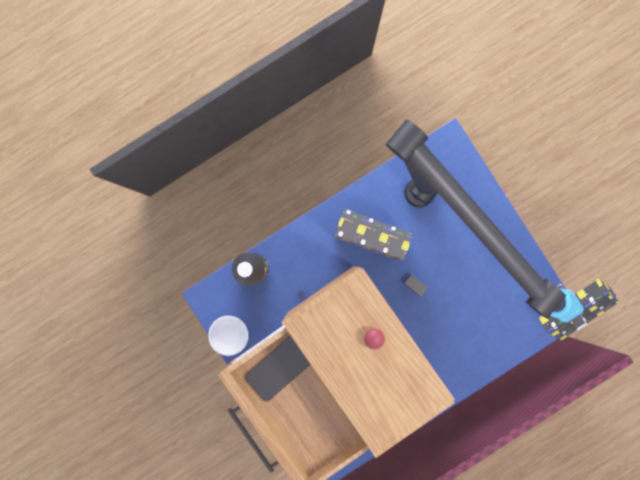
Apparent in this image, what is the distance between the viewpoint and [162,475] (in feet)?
10.69

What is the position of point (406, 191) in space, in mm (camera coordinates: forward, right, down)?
(2551, 210, -118)

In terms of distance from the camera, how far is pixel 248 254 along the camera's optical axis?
93.92 inches

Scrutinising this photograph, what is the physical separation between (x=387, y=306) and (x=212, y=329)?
57.1cm

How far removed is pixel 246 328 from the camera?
254.4cm

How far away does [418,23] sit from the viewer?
10.777 ft

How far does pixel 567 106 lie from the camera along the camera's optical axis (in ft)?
10.76

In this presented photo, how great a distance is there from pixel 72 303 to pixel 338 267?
107.4 cm

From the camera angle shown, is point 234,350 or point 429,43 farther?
point 429,43

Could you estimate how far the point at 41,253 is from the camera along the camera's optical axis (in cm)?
327.2

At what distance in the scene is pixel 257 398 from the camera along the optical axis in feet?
7.50

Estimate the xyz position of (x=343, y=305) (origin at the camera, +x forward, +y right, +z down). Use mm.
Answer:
(2155, 48, 134)

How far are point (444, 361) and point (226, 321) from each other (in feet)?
1.78

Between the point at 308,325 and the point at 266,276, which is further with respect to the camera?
the point at 266,276

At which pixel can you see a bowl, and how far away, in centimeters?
(228, 335), 257.5 centimeters

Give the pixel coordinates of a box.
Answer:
(591,308)

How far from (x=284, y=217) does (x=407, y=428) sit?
1.25 m

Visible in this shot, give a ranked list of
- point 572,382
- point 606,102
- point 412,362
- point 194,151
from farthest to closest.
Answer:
point 606,102 > point 194,151 > point 572,382 > point 412,362

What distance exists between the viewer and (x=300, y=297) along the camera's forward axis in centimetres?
258.0
